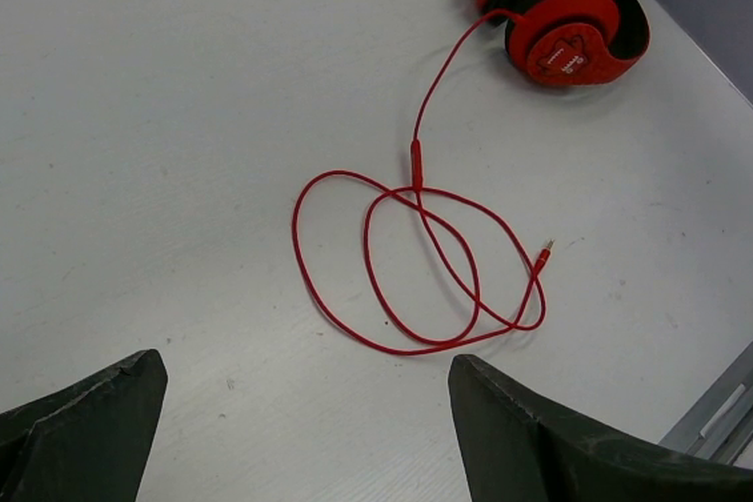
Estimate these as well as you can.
How far should the end effector advance along its axis to be level with the headphones @ column 580, row 33 (centimetres)? Round it. Don't use digits.
Thirty-six centimetres.
Exercise: find the lateral displacement from the fingertips to the headphones @ column 580, row 33. (Unit: centimetres) Round it. Don't use digits.
Right twenty-one centimetres.
